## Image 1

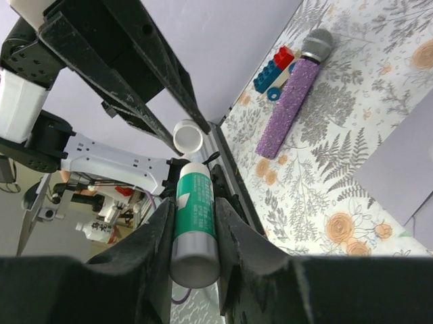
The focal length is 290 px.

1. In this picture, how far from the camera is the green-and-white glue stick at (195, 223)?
About 120 mm.
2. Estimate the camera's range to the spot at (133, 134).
About 867 mm.
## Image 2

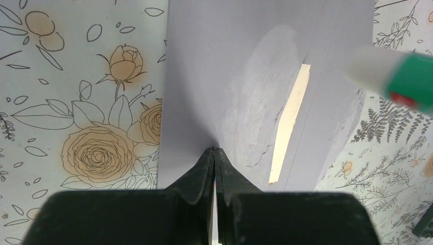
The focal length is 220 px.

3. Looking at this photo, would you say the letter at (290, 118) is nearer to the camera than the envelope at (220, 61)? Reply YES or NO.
NO.
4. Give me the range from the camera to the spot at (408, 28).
About 170 mm.
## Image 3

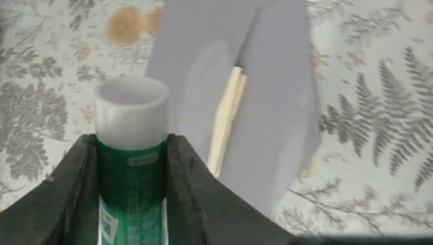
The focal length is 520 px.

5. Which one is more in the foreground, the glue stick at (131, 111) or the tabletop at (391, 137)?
The glue stick.
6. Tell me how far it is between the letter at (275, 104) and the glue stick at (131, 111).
About 313 mm.
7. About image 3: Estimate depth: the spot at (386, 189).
About 398 mm.
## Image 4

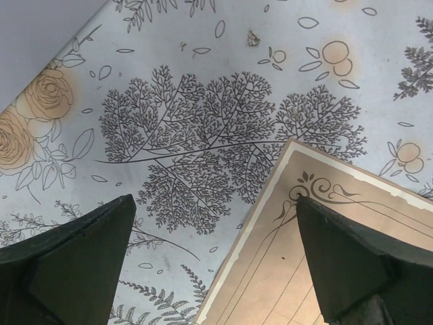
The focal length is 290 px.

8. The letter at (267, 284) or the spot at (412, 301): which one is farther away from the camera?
The letter at (267, 284).
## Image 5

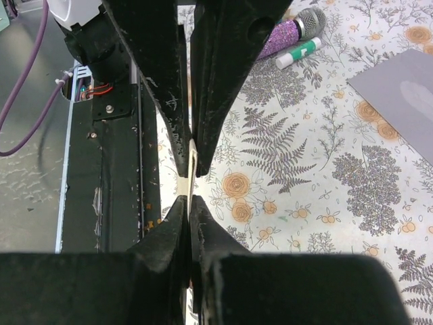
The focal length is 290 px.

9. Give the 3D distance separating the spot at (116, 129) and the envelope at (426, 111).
About 485 mm.
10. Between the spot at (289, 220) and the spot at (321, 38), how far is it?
About 342 mm.
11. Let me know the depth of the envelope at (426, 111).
About 461 mm.
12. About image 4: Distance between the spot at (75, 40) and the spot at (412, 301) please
About 161 mm.
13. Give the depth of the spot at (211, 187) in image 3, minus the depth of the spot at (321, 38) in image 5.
-438 mm.
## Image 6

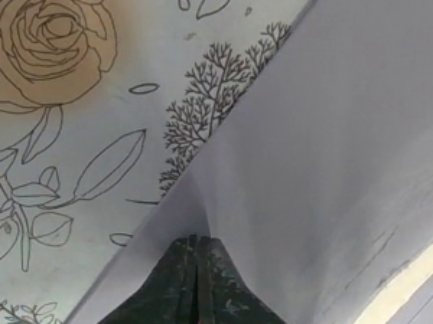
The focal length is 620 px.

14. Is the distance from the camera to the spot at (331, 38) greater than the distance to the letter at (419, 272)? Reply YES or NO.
NO.
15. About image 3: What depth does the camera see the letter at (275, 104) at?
About 432 mm.
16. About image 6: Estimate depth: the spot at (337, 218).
About 166 mm.
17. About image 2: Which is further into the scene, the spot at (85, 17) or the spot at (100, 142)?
The spot at (100, 142).
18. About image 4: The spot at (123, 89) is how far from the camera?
About 145 mm.
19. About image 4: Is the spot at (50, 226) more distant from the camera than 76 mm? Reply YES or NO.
YES.
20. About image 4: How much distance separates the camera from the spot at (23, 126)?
About 156 mm.
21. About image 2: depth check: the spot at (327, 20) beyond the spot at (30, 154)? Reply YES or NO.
YES.
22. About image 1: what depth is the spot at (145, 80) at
About 245 mm.
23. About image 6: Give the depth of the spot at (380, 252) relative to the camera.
About 181 mm.
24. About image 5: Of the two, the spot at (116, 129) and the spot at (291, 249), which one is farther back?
The spot at (116, 129).
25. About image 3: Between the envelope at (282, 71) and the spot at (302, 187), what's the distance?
About 93 mm.
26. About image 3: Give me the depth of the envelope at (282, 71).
About 432 mm.
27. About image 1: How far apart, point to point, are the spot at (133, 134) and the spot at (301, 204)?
About 579 mm.
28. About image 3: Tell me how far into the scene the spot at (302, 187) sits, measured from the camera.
About 421 mm.
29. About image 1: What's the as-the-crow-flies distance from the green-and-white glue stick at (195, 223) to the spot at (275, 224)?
About 394 mm.
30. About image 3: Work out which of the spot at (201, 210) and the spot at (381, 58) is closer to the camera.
The spot at (201, 210).
